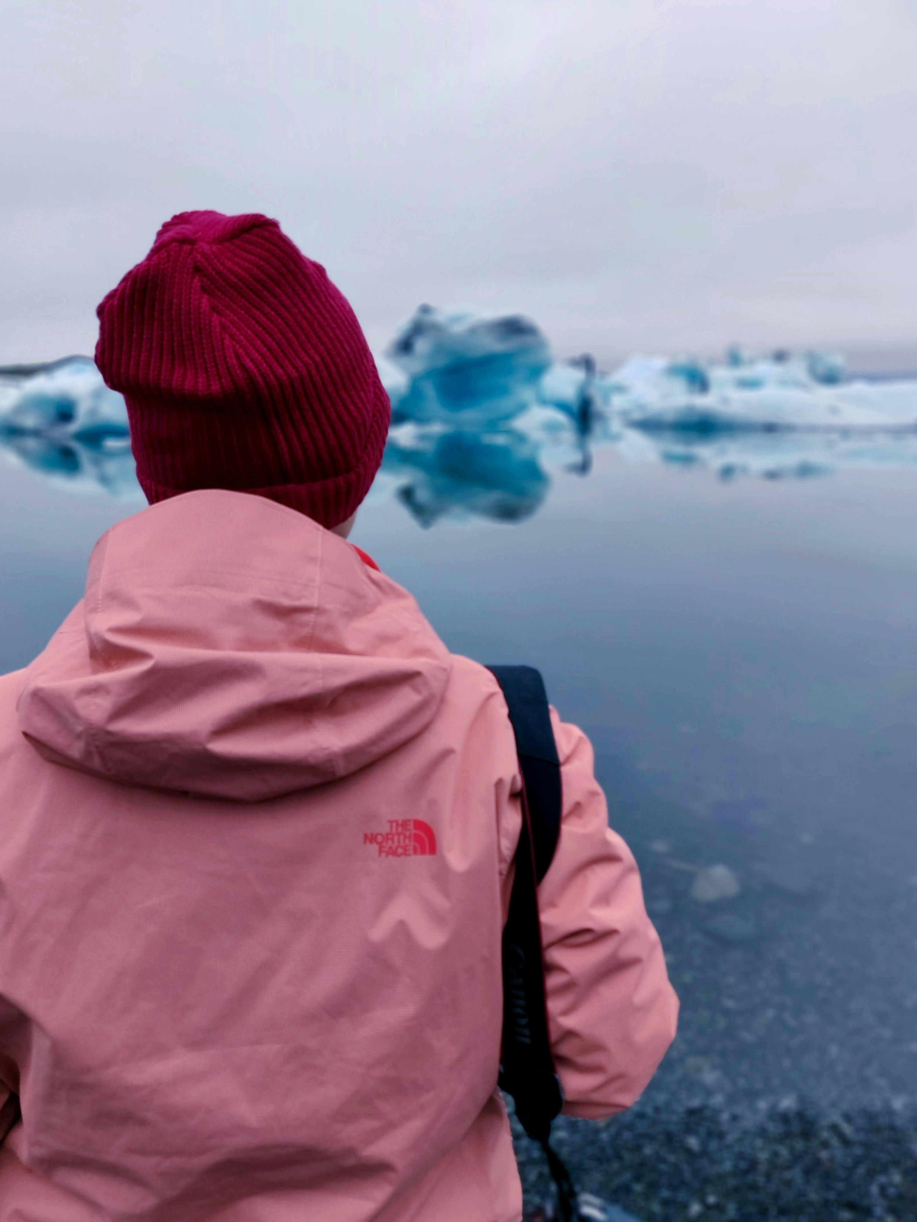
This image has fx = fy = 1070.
Q: Give your best guess for how wide the jacket hood at (230, 654) is.
[A] 10 cm
[B] 32 cm
[C] 18 cm
A: B
Q: How long do you think the red north face logo at (404, 838) is?
[A] 9 cm
[B] 13 cm
[C] 6 cm
[D] 4 cm
A: C
Q: What depth would a depth sensor at the camera report for the jacket hood at (230, 654)?
[A] 258 cm
[B] 144 cm
[C] 81 cm
A: C
